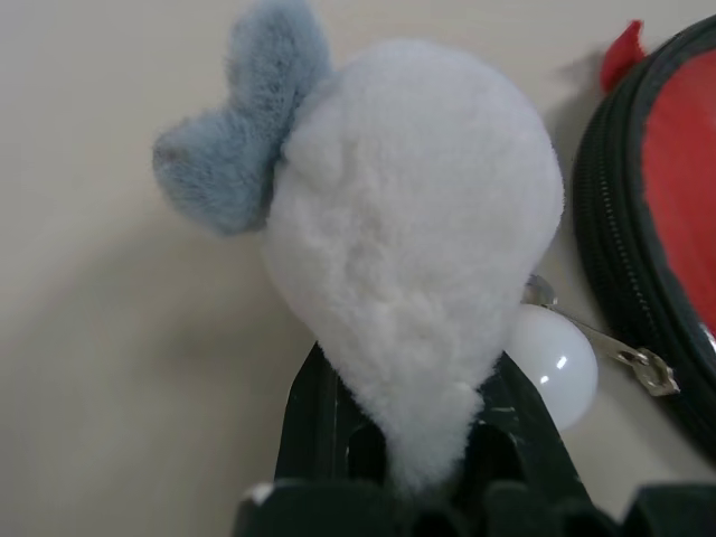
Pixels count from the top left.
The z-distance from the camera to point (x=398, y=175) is 6cm.
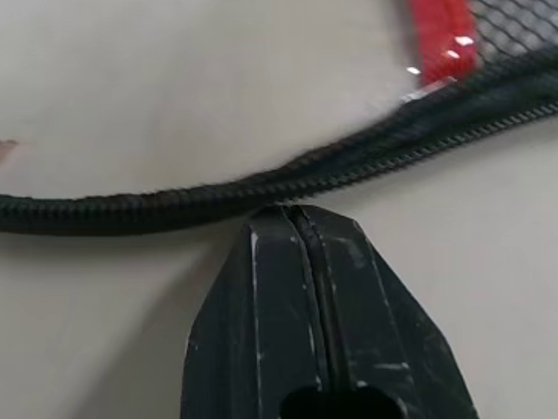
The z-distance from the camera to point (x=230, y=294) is 7cm.
